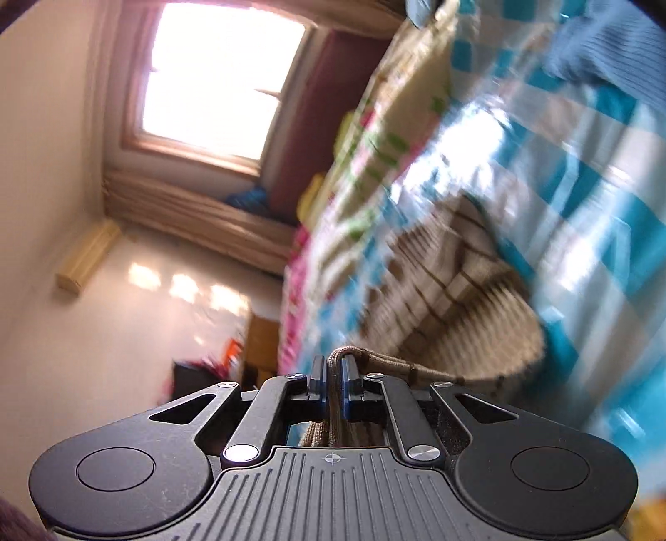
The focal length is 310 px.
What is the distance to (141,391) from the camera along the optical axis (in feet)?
5.61

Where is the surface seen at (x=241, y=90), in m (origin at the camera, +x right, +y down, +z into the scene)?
(-0.744, -1.577, 2.032)

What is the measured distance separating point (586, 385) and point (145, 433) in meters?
0.22

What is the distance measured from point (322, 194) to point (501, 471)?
134.5cm

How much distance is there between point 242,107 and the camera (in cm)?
214.5

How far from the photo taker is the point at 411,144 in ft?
1.88

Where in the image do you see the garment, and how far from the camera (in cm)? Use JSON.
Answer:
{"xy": [458, 300], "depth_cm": 30.2}

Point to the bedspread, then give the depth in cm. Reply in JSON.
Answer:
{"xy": [583, 187], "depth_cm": 19.0}

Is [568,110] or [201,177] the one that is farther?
[201,177]

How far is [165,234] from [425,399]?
9.996 feet

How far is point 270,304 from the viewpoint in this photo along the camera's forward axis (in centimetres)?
258.1

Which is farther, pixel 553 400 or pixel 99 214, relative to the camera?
pixel 99 214

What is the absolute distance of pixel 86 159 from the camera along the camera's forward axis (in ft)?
6.38

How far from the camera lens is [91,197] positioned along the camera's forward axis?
7.311 feet

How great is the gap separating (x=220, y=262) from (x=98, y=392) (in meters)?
1.54

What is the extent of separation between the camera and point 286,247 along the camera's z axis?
2531mm

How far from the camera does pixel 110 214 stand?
8.121ft

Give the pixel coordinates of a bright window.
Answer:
(221, 79)

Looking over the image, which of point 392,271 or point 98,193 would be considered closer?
point 392,271

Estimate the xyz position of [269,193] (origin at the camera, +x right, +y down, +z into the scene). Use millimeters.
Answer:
(-547, -785, 2456)
